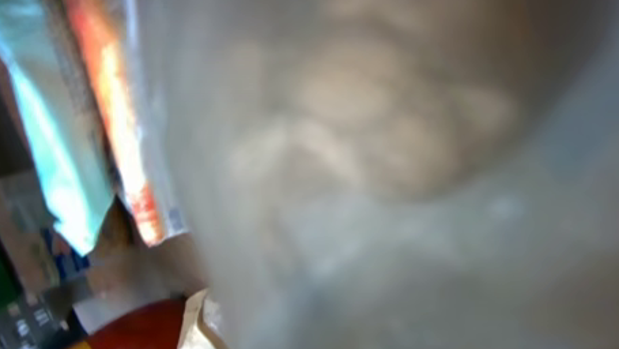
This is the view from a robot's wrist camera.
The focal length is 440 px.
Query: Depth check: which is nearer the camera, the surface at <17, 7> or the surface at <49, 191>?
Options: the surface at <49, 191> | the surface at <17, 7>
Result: the surface at <17, 7>
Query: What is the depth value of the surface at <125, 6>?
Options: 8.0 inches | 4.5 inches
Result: 4.5 inches
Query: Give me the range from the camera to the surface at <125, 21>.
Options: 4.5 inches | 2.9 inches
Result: 4.5 inches
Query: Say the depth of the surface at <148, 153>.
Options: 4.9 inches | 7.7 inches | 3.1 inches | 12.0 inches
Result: 4.9 inches
